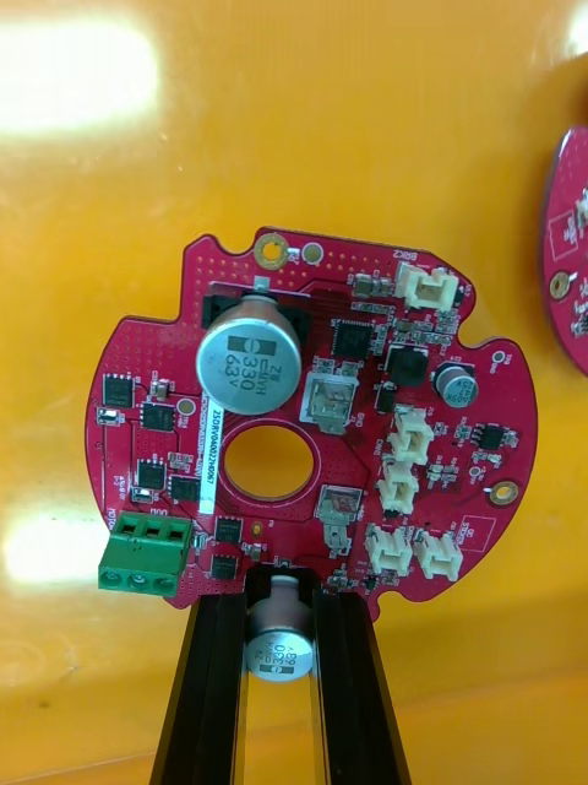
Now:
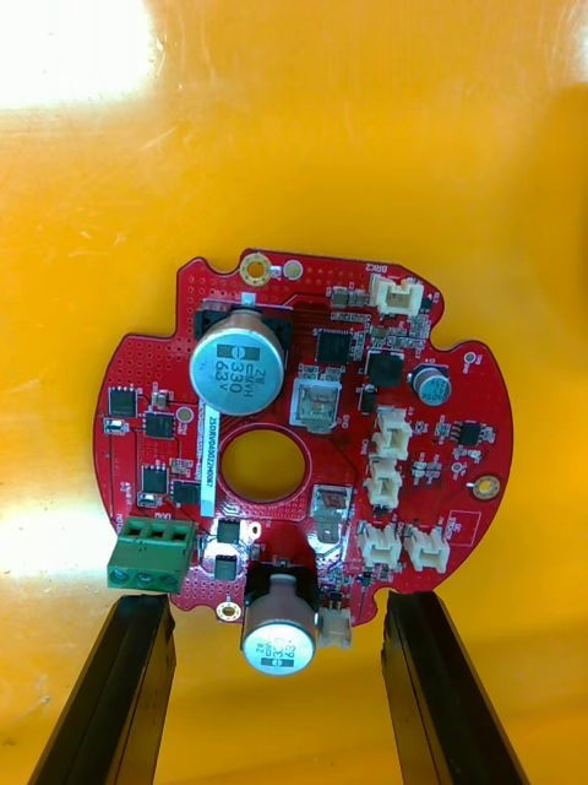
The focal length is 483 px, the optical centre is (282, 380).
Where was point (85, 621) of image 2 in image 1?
[107, 597]
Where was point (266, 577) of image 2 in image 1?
moved
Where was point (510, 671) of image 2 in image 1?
[482, 644]
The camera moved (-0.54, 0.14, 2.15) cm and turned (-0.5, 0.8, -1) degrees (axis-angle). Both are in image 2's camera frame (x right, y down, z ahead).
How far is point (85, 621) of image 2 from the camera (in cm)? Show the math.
Match in image 1: (107, 597)
Lens distortion: small
Corrected for the turn = (107, 597) rotated by (0.5, -0.8, 1) degrees = (96, 590)
Parallax in y = 590 - 621 = -31 px
Pixels from centre = 590 - 380 = 210 px
Depth = (focal length * move down - pixels from centre * move ahead) / parallax = (483 * 0.14 - 210 * 2.15) / (-31) = (67.62 - 451.5) / (-31) = -383.88 / (-31) = 12.4 cm
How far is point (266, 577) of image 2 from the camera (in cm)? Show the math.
Match in image 1: it moved, so can't triangulate
Depth ≈ 11.2 cm
